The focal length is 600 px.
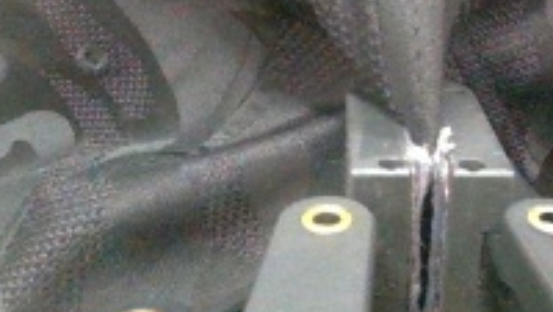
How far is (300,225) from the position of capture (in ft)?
0.244

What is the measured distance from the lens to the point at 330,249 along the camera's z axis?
0.070 meters

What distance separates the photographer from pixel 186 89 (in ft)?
0.434

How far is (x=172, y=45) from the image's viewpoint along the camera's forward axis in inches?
5.20
